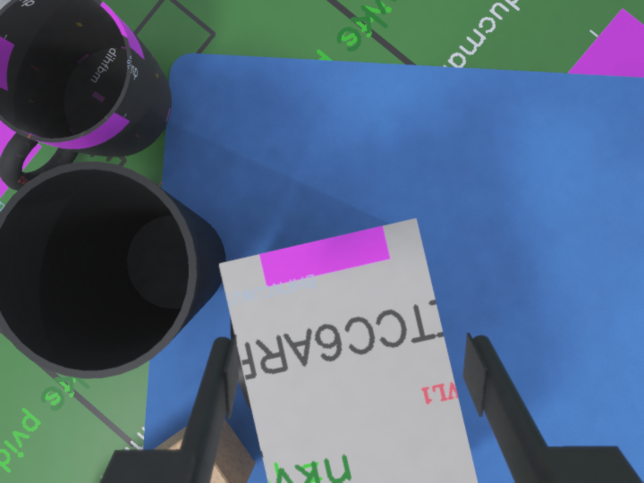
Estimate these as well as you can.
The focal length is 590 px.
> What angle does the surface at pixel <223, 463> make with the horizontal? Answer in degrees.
90
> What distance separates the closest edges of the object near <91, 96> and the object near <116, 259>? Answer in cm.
2.4
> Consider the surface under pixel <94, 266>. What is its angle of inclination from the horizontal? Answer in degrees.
83
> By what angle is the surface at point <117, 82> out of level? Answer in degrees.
0
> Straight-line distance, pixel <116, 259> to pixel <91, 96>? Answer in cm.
9.4
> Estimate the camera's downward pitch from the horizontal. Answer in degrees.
87
